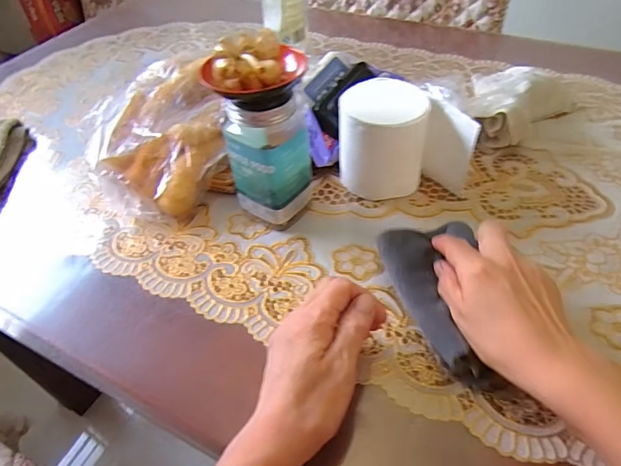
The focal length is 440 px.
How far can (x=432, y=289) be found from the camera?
384mm

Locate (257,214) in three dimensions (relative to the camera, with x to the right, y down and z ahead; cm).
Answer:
(-5.8, -2.0, 48.1)

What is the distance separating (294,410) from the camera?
281mm

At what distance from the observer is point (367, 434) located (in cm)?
33.6

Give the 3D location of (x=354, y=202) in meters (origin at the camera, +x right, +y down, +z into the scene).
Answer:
(0.050, -0.035, 0.510)

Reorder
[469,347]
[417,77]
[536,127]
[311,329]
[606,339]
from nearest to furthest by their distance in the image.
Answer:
[311,329] → [469,347] → [606,339] → [536,127] → [417,77]

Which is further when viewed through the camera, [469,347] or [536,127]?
[536,127]

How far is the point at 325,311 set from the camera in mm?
312

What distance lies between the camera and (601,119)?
1.942 ft

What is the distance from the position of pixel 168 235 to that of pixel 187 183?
61 mm

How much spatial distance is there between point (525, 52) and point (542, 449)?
2.800 feet

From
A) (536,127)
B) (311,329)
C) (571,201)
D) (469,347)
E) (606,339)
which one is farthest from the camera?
(536,127)

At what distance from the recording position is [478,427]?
332 mm

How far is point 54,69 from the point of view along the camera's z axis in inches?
31.21

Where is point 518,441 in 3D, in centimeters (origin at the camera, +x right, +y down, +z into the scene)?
(15.2, 15.3, 32.3)

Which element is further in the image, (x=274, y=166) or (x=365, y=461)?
(x=274, y=166)

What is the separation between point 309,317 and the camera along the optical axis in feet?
1.016

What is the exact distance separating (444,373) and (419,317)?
4.9 centimetres

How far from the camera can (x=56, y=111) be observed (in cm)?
70.5

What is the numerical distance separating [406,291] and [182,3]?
100.4 cm

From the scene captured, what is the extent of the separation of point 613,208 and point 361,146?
282 millimetres

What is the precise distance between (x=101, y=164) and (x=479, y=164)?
443 mm

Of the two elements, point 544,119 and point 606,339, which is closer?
point 606,339
